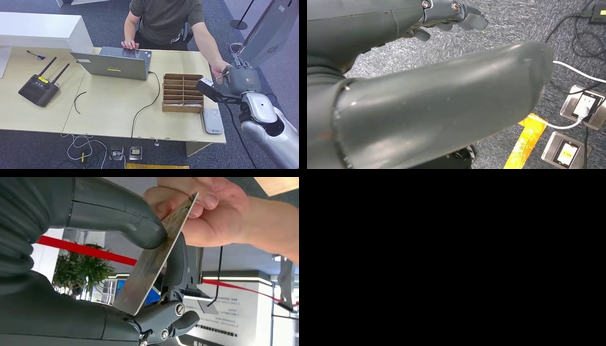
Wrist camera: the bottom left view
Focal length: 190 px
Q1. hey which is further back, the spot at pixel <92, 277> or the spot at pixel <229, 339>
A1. spot at pixel <229, 339>

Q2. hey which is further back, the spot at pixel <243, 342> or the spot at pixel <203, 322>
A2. spot at pixel <203, 322>

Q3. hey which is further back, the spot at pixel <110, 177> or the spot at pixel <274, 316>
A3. spot at pixel <274, 316>

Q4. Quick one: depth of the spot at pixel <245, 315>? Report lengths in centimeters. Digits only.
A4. 393

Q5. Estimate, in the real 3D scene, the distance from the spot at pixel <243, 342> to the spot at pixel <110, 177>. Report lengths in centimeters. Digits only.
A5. 404

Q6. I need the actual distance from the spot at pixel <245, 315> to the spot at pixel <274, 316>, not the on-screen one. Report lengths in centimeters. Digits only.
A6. 72

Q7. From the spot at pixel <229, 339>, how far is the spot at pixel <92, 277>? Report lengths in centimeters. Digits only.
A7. 324

